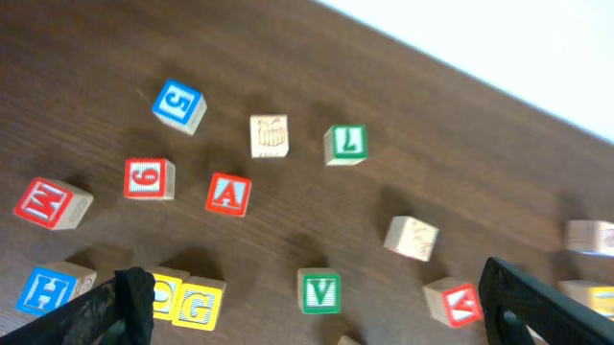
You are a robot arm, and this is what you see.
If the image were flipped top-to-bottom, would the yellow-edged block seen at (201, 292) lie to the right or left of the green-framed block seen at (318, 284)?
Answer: Left
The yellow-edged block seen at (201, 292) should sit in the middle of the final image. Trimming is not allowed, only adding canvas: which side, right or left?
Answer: Left
